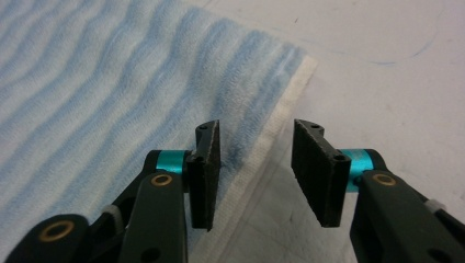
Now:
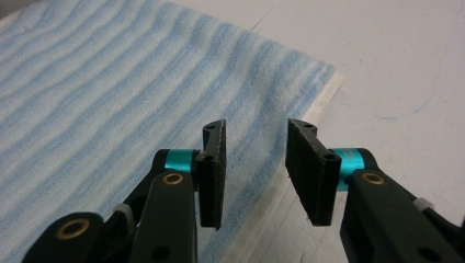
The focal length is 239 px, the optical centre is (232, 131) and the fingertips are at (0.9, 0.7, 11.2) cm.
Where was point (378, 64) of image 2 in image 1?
[374, 5]
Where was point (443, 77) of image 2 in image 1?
[448, 14]
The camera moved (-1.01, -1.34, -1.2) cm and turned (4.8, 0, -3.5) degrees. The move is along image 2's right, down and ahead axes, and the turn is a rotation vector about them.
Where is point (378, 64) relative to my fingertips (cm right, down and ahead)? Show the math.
Same point in image 1: (374, 5)
Lens distortion: small
With the camera's turn undone = (374, 5) rotated by (-4.8, 0, 3.5) degrees = (375, 38)
Shift in y = 38 - 64 = -26 px
Pixels from centre = 38 - 131 = -93 px
Depth = (focal length * move down - pixels from centre * move ahead) / shift = (239 * (-1.34) - (-93) * (-1.2)) / (-26) = (-320.26 - 111.6) / (-26) = -431.86 / (-26) = 16.6 cm
Right of the camera ≈ 10.3 cm
Down from the camera ≈ -4.7 cm
From the fingertips = (right, down, depth) - fingertips = (10.3, -4.7, 16.6) - (0.9, 0.7, 11.2) = (9.4, -5.4, 5.4) cm
Would closing now pinch that exact spot? no
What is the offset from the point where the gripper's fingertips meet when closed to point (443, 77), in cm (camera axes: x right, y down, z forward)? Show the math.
Same point in image 1: (448, 14)
Lens distortion: small
With the camera's turn undone = (448, 14) rotated by (-4.8, 0, 3.5) degrees = (447, 51)
Shift in y = 51 - 77 = -26 px
Pixels from centre = 51 - 131 = -80 px
Depth = (focal length * move down - pixels from centre * move ahead) / shift = (239 * (-1.34) - (-80) * (-1.2)) / (-26) = (-320.26 - 96) / (-26) = -416.26 / (-26) = 16.0 cm
Right of the camera ≈ 14.3 cm
Down from the camera ≈ -3.7 cm
From the fingertips = (right, down, depth) - fingertips = (14.3, -3.7, 16.0) - (0.9, 0.7, 11.2) = (13.4, -4.4, 4.8) cm
Would closing now pinch that exact spot? no
